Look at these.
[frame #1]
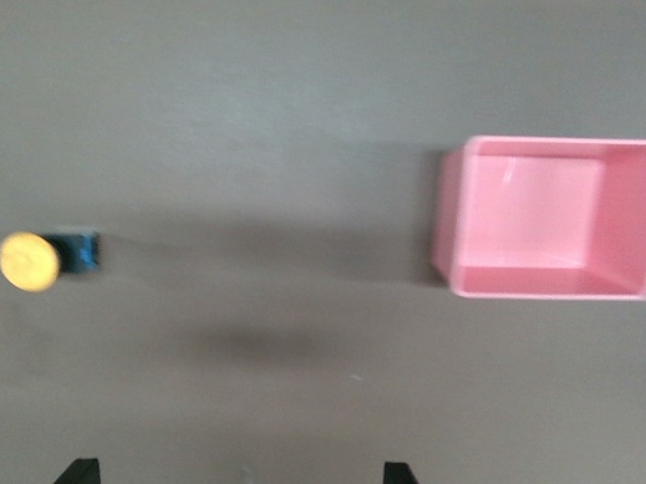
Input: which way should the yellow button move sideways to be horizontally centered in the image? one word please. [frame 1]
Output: right
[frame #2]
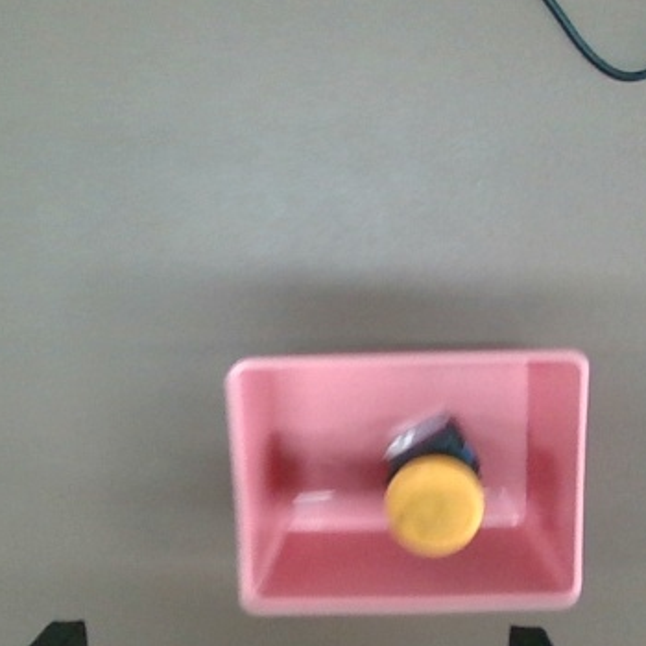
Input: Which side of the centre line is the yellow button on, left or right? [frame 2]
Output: right
